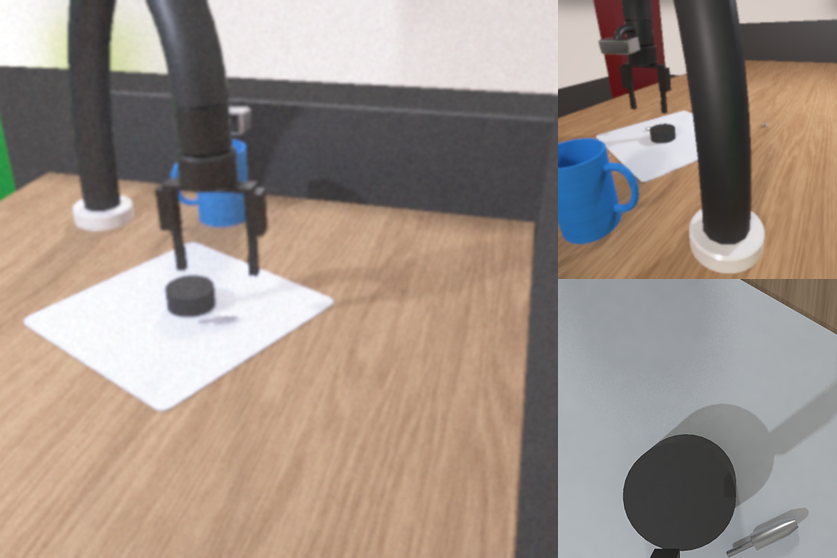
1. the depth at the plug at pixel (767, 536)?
Depth: 7.6 inches.
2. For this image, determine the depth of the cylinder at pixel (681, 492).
Estimated at 7.1 inches.
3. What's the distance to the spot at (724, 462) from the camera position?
Roughly 7.1 inches from the viewpoint.
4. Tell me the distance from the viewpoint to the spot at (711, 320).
It's roughly 7.6 inches from the lens.
